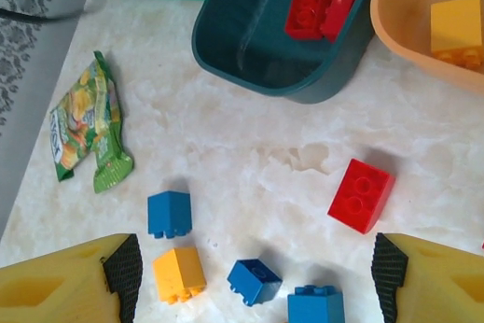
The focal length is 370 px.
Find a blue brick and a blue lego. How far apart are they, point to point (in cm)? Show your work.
Blue brick: pixel (252, 279), depth ≈ 29.2 cm
Blue lego: pixel (316, 309), depth ≈ 25.8 cm
Offset across the image ≈ 4.6 cm
Depth offset = 29.2 - 25.8 = 3.4 cm
Distance = √(offset across the image² + depth offset²) = √(4.6² + 3.4²) = 5.7 cm
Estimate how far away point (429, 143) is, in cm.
27.6
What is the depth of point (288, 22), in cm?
35.2
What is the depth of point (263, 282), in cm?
28.9
